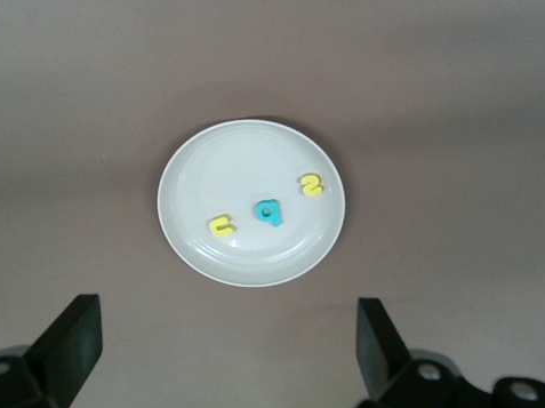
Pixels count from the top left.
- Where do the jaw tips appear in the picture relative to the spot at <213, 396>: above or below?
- Above.
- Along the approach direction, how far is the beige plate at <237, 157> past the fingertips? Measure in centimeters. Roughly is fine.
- Approx. 31 cm.
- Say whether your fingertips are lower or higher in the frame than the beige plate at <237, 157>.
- Lower.
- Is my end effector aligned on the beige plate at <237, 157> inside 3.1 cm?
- yes
